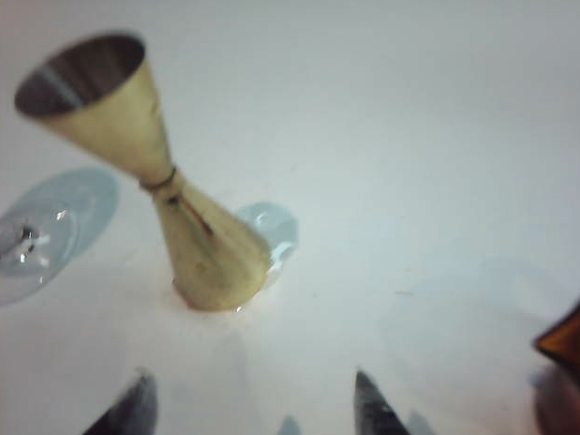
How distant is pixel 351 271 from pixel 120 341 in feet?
0.396

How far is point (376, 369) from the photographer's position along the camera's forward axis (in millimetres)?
181

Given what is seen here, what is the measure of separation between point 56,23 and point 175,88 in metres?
0.244

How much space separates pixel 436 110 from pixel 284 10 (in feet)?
0.649

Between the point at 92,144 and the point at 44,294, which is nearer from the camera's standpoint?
the point at 92,144

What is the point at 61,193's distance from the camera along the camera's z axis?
0.975ft

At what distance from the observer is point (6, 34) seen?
19.71 inches

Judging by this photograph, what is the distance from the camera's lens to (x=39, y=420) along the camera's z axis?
0.198m

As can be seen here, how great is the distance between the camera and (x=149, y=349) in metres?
0.209

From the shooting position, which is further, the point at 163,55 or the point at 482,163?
the point at 163,55

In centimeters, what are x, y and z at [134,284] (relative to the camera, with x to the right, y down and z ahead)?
(-8.5, 3.7, 23.6)

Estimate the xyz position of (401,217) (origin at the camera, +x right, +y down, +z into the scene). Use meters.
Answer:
(0.059, 0.000, 0.226)

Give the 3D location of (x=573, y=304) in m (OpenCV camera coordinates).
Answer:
(0.121, 0.037, 0.180)

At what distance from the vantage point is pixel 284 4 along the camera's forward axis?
399 millimetres

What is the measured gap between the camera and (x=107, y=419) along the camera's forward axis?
0.625ft

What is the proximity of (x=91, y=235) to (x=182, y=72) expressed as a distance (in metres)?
0.169

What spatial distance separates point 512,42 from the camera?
0.294 metres

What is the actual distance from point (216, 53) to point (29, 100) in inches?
10.17

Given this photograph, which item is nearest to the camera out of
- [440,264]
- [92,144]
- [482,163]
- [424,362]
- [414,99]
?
[92,144]

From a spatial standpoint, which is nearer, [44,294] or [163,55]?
[44,294]

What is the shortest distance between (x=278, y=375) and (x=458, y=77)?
223 millimetres

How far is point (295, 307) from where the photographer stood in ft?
0.678

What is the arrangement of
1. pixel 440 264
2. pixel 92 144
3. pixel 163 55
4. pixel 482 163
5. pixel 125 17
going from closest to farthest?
pixel 92 144
pixel 440 264
pixel 482 163
pixel 163 55
pixel 125 17
